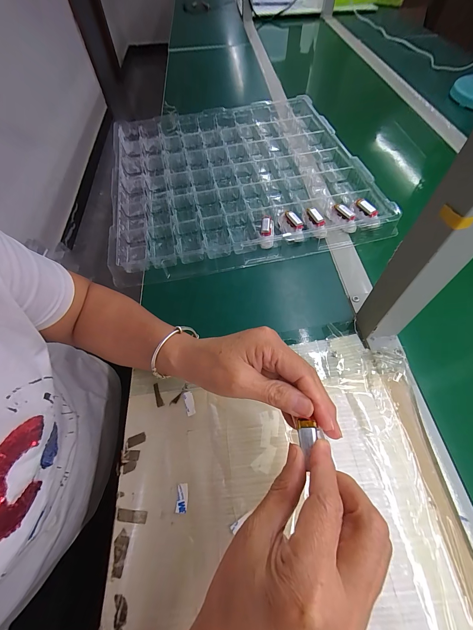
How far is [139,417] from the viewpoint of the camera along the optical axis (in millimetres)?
310

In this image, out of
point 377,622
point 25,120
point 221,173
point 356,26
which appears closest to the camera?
point 377,622

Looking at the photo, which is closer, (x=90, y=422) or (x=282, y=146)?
(x=90, y=422)

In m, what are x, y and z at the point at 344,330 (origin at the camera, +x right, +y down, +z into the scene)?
(0.145, 0.020, 0.361)

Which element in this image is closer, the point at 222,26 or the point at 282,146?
the point at 282,146

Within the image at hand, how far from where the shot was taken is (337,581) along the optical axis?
135 mm

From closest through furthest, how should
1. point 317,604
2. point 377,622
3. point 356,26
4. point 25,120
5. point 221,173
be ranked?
point 317,604
point 377,622
point 221,173
point 356,26
point 25,120

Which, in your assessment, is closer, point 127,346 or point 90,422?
point 127,346

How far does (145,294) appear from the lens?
1.336 feet

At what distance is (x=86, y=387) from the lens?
16.18 inches

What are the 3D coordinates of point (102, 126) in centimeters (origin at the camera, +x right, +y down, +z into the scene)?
(-108.2, -152.0, 217.9)

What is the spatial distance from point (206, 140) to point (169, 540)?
722 millimetres

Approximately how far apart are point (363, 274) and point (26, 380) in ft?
1.431

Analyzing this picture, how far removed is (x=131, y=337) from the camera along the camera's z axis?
289 millimetres

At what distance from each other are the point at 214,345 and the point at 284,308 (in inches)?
7.20

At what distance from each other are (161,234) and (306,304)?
0.880 ft

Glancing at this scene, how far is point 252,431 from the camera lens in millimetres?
298

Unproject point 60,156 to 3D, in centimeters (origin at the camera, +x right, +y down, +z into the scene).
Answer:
(-93.1, -84.1, 143.1)

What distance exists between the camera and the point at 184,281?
41.4cm

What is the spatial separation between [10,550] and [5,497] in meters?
0.046

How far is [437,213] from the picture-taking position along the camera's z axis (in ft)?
0.723

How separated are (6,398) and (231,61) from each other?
1237 millimetres

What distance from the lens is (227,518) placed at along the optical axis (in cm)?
25.8
